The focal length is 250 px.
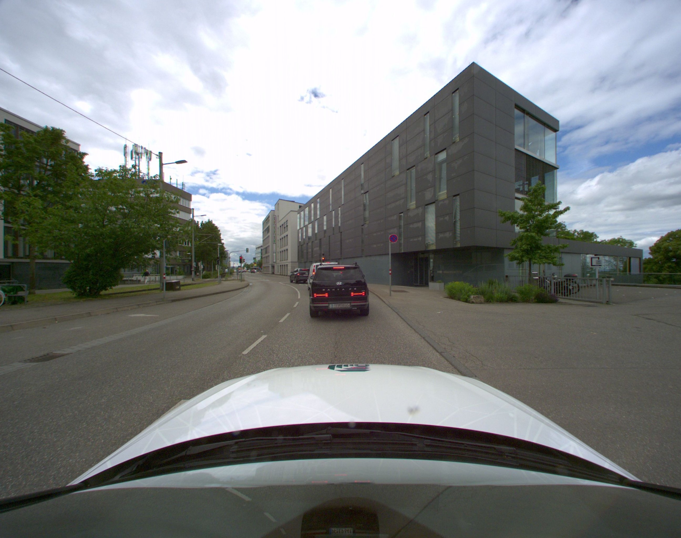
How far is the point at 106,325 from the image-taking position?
7577 millimetres

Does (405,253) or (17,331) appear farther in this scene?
(405,253)

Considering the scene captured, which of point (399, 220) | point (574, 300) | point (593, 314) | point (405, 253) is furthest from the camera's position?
point (405, 253)

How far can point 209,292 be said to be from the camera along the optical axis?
17.1 metres

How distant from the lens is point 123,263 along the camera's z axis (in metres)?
13.2

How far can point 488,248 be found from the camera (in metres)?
17.4

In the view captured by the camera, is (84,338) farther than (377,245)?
No

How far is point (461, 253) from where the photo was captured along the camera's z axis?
62.7 ft

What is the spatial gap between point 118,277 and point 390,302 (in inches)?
554

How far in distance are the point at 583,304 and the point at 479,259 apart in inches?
298

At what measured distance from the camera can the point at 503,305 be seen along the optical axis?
32.5ft

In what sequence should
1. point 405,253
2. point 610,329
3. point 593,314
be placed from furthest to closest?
point 405,253 → point 593,314 → point 610,329

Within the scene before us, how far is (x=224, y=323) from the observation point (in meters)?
7.60

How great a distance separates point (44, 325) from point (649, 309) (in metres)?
19.6

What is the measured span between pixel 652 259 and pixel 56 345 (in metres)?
75.7

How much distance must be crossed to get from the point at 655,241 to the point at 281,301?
68675 millimetres

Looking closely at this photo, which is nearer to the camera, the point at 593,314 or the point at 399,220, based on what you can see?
the point at 593,314

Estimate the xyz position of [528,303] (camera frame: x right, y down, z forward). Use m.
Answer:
(7.80, 1.49, 10.83)

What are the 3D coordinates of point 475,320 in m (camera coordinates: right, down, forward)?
(3.52, 1.42, 6.89)

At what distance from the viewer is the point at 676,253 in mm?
43696

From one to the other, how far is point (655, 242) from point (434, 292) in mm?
60434

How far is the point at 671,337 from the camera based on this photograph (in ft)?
17.5

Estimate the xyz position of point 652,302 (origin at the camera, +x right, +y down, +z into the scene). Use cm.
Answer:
(1393, 156, 1156)
